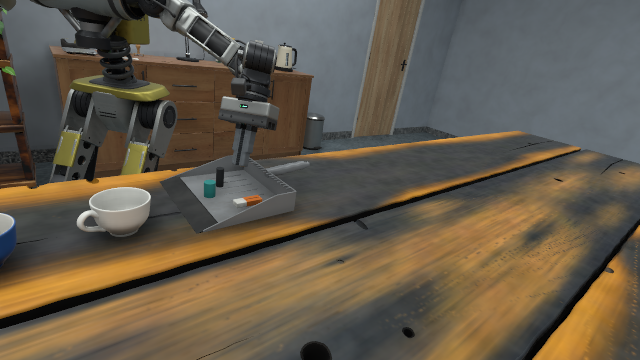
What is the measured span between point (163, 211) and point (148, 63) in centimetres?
189.5

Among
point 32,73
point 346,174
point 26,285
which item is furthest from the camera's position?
point 32,73

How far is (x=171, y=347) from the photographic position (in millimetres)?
370

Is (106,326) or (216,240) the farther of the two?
(216,240)

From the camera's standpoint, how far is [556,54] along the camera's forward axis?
3.932m

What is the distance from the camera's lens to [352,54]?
3795mm

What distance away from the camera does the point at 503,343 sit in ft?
1.476

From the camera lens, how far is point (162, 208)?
640mm

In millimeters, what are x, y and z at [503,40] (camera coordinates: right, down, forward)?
(2507, -1906, 4357)

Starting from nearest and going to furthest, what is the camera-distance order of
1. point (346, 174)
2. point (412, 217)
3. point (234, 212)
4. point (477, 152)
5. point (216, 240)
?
point (216, 240) → point (234, 212) → point (412, 217) → point (346, 174) → point (477, 152)

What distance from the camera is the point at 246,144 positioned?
0.646m

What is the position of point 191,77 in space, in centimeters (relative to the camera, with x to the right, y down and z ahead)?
(-93.9, -74.9, 233.0)

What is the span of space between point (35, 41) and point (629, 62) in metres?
5.400

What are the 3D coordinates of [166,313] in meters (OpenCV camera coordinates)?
(-0.198, 0.172, 0.412)

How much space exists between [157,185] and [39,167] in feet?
7.356

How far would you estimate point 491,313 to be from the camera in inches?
19.78

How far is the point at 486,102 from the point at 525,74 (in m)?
0.580

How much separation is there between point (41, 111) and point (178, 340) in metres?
2.661

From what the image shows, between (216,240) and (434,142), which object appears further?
(434,142)

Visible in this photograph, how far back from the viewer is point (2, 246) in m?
0.416

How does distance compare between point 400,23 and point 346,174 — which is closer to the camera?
point 346,174

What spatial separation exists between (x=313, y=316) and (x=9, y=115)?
93.80 inches

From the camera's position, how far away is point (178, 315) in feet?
1.352
